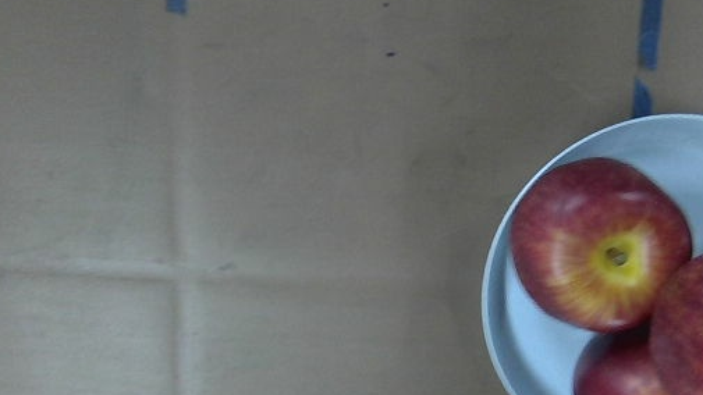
Question: Suppose the image is cut in two down the middle and only the left piece is saved. Is the apple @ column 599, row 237 in the saved piece?
1: yes
2: no
Answer: 2: no

Question: Suppose the planner mirrors the frame horizontally. Which side, right or left, holds the apple?
1: left
2: right
Answer: 1: left

